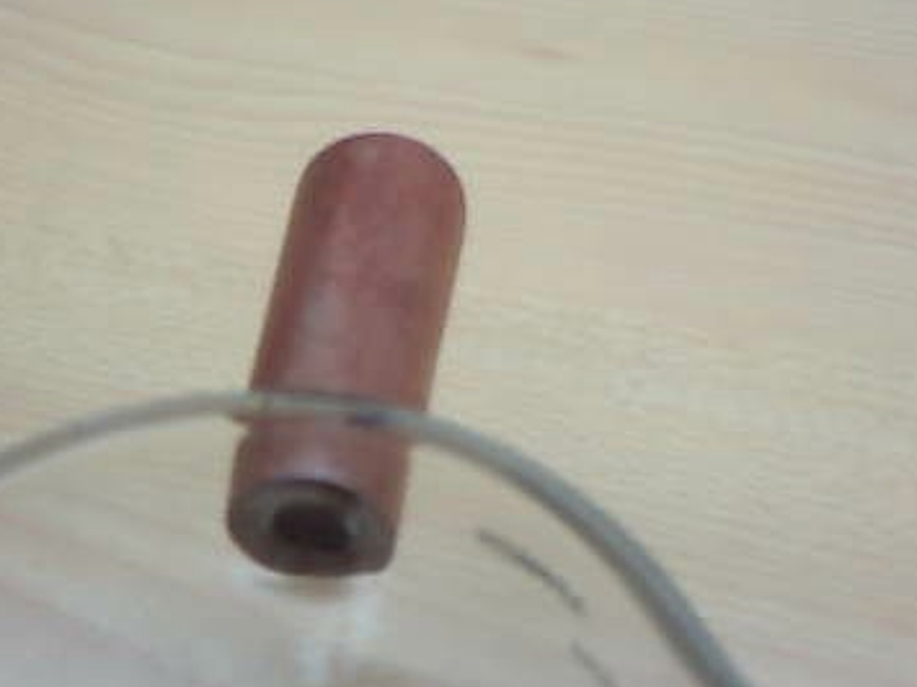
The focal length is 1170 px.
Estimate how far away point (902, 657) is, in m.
0.15
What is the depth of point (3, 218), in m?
0.21
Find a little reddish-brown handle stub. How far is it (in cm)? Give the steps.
Position in the image: (347, 357)
Edges: (262, 337), (433, 376)
Size in the image = √((433 − 262)² + (376 − 337)²) = 175 px
Real size ≈ 1.5 cm
Depth = focal length × real size ÷ size in the image = 1170 × 1.5 ÷ 175 = 10.0 cm
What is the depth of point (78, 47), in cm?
25.7
